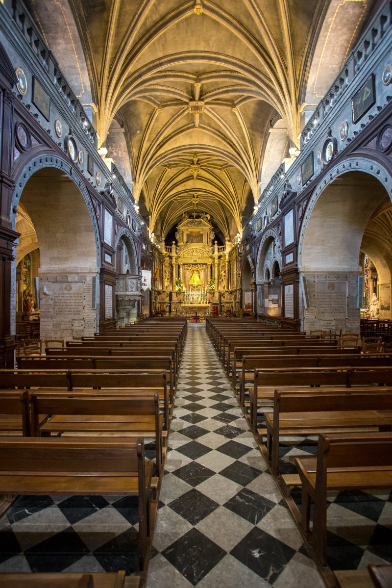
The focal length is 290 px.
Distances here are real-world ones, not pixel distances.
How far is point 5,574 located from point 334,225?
35.1 feet

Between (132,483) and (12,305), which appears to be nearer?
(132,483)

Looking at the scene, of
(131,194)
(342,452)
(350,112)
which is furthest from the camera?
(131,194)

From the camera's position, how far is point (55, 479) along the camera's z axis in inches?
81.1

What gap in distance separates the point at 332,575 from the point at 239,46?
14.7 metres

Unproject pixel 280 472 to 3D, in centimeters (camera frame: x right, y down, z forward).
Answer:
(86, 183, 303)

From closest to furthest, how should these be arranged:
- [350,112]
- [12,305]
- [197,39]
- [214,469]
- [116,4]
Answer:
[214,469] < [12,305] < [350,112] < [116,4] < [197,39]

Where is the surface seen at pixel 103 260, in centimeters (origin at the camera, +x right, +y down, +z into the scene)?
(-349, -125, 1105)

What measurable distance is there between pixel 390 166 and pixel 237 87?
34.8 feet

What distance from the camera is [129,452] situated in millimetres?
1685

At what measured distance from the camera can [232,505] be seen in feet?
8.46

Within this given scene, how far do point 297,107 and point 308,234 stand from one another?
4.98 meters

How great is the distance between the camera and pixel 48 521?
2.39 metres

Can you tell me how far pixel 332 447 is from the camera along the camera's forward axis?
175cm

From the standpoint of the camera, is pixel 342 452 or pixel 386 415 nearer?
pixel 342 452

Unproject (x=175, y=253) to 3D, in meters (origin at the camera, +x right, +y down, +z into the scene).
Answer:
(-2.28, -4.57, 33.03)

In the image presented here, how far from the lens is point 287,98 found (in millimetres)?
10977

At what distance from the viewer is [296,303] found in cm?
1076

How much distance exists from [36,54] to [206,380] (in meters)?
8.10

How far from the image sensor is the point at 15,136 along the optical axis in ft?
18.8

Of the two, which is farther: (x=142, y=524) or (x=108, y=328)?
(x=108, y=328)

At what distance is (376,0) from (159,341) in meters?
10.5

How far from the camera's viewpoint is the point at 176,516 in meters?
2.44
